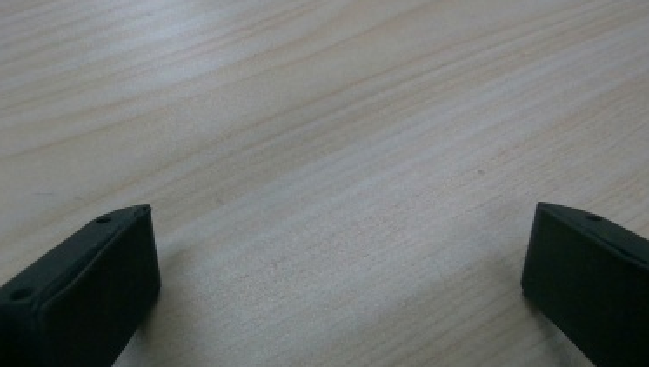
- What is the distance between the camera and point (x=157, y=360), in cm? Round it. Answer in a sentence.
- Point (x=157, y=360) sits 11 centimeters from the camera.
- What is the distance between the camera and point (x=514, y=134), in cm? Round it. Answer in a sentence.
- Point (x=514, y=134) sits 15 centimeters from the camera.
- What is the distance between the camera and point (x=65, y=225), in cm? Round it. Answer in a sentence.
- Point (x=65, y=225) sits 13 centimeters from the camera.
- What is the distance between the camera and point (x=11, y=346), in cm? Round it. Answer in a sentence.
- Point (x=11, y=346) sits 5 centimeters from the camera.
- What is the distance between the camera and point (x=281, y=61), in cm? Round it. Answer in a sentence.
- Point (x=281, y=61) sits 17 centimeters from the camera.
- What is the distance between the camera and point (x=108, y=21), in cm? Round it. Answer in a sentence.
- Point (x=108, y=21) sits 18 centimeters from the camera.
